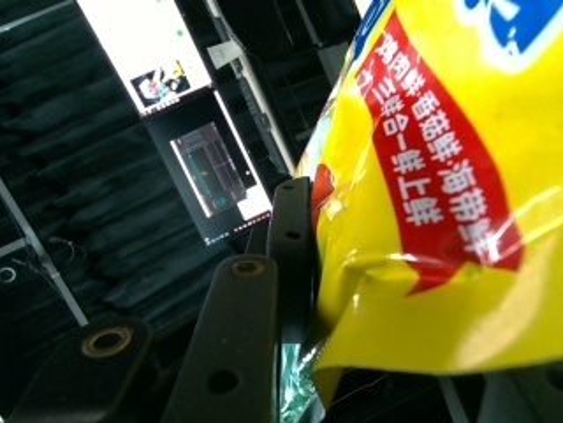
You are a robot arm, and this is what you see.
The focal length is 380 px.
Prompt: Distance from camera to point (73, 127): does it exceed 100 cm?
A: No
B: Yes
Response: B

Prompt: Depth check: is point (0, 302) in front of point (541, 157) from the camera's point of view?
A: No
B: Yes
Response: A

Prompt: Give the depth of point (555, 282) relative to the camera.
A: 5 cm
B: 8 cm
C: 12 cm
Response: A

